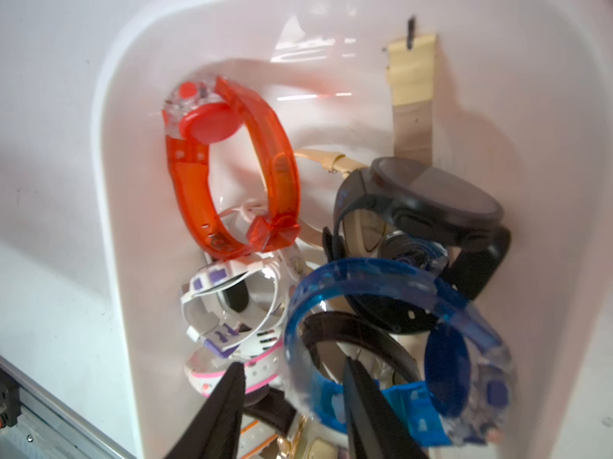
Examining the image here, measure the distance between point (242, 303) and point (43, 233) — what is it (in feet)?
0.73

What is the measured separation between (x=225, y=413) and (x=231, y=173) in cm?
11.2

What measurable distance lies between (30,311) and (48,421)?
0.477ft

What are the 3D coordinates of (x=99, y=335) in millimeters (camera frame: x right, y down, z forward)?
(-195, 93, 235)

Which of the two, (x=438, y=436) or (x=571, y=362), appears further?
(x=571, y=362)

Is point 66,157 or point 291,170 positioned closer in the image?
point 291,170

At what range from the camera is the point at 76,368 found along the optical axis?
10.26 inches

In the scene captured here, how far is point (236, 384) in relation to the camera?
8.0cm

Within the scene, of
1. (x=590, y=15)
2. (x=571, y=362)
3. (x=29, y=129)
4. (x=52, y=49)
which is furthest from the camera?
(x=29, y=129)

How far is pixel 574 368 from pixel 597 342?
15 millimetres

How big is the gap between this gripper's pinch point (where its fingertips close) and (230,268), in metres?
0.06

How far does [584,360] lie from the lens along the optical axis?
0.404 ft

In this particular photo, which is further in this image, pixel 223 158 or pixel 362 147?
pixel 223 158

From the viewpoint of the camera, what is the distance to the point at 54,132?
0.644 ft

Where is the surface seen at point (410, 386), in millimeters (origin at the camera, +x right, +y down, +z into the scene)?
(42, 59, 106)

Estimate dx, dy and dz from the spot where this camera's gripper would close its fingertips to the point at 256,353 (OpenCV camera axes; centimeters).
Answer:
(-2.4, 1.1, 4.0)

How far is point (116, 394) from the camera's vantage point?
0.25m

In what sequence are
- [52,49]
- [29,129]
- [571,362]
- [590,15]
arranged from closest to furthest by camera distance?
1. [590,15]
2. [571,362]
3. [52,49]
4. [29,129]

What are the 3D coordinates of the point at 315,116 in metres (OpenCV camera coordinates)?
(0.004, -0.051, 0.123)

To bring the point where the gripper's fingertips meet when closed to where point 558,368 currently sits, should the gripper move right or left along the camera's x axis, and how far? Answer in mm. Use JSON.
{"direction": "right", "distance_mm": 123}

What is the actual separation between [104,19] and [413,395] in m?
0.26

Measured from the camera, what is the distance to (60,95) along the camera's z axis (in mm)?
186

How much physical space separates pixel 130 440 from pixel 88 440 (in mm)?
77

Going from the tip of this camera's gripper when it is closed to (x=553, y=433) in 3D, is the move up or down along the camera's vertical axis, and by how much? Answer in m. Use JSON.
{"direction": "down", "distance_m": 0.045}

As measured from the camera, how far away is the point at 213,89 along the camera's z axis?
102 mm

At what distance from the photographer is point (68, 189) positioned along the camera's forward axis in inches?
8.08

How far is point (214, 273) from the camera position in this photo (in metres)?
0.13
